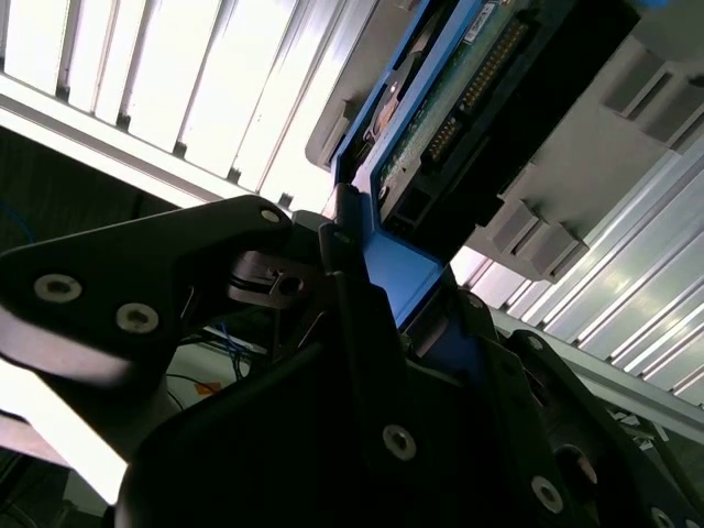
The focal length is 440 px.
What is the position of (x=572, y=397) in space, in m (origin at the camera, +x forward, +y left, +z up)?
(0.105, -0.054, -0.033)

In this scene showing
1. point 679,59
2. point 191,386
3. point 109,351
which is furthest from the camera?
point 191,386

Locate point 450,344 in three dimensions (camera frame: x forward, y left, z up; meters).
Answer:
(0.113, -0.026, -0.022)

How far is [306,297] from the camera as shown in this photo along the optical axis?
11.3 cm

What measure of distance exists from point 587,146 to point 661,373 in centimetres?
24.5

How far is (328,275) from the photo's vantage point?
0.324 ft

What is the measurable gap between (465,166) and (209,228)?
6.8cm

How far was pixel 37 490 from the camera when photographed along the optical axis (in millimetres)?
1927

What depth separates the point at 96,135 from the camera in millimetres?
297

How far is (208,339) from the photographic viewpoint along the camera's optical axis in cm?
132.3

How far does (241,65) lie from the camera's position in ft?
0.886

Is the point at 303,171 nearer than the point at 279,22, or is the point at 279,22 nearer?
the point at 279,22

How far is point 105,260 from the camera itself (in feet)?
0.254

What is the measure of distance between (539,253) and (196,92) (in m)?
0.262

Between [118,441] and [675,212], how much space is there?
371 millimetres

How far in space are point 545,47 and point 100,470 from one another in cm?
12.2

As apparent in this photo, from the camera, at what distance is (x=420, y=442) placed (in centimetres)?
6.6

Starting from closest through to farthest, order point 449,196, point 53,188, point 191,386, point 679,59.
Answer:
point 449,196 → point 679,59 → point 53,188 → point 191,386

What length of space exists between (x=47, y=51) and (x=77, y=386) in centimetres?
29.1

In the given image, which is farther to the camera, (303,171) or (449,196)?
(303,171)

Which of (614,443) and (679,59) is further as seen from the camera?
(679,59)

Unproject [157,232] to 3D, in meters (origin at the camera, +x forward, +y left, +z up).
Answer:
(0.089, 0.040, 0.006)

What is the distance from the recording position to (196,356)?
4.442 feet
